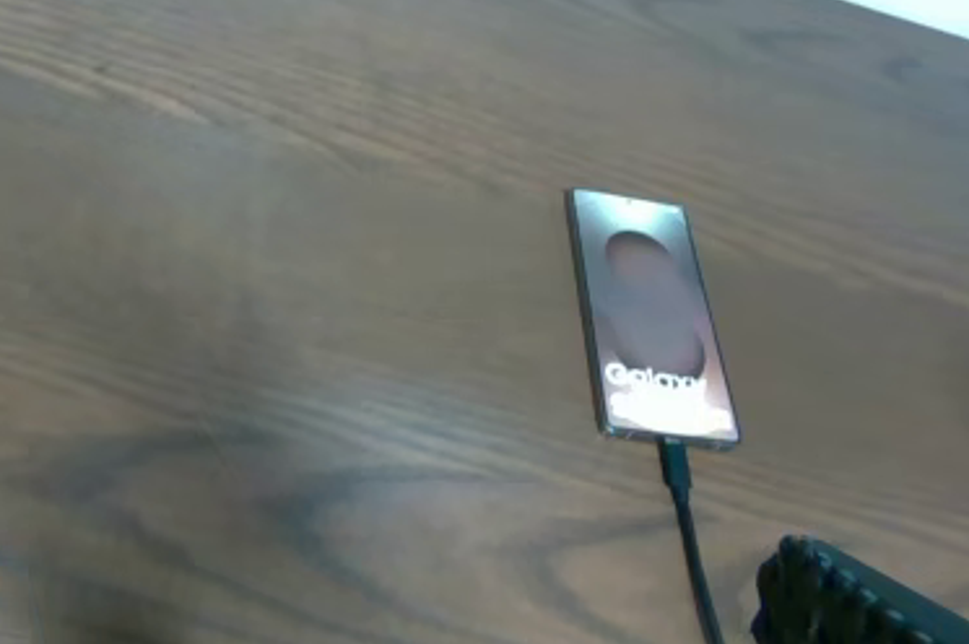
Does the phone near x=653, y=341 appear on the left or right relative to the tool tip?
=> right
In the direction the fingers point, how far is the phone near x=653, y=341 ahead of the jaws? I need it in mm. Just the number.
=> 331
